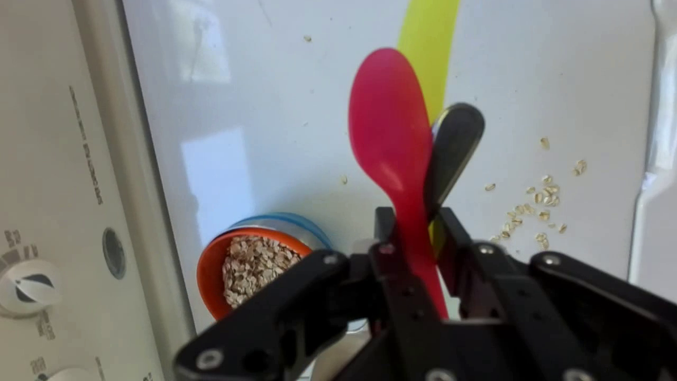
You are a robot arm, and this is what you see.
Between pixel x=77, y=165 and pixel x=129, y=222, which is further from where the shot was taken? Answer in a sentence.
Depth comparison of pixel x=129, y=222 and pixel x=77, y=165: the farther is pixel x=129, y=222.
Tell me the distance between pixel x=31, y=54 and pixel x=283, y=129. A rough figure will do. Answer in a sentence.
Pixel x=31, y=54 and pixel x=283, y=129 sit about 190 mm from each other.
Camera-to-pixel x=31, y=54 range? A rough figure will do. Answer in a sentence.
In this image, the depth of pixel x=31, y=54 is roughly 284 mm.
